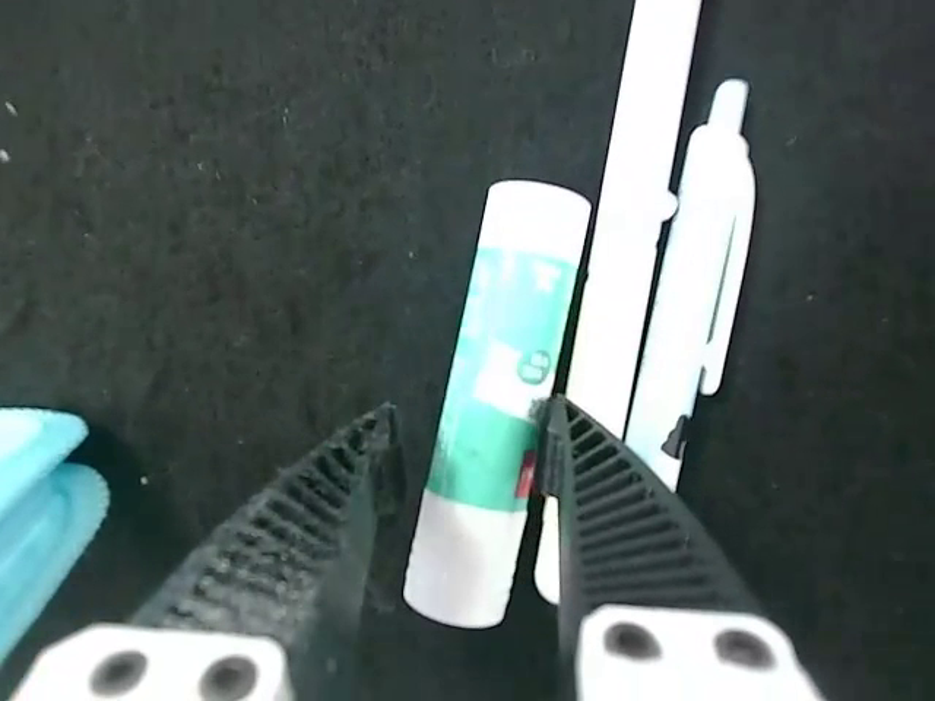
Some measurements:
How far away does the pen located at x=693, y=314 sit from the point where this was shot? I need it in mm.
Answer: 133 millimeters
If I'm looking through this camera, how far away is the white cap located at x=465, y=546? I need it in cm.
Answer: 12.9 centimeters
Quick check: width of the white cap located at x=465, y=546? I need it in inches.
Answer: 0.8 inches
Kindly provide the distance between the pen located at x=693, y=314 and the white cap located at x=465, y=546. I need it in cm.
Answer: 6.5 centimeters
